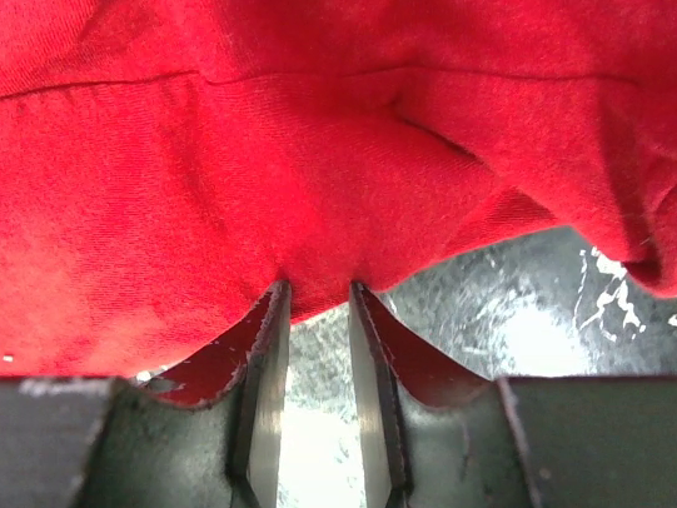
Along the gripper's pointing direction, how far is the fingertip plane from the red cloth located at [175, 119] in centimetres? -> 2.5
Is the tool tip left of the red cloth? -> no
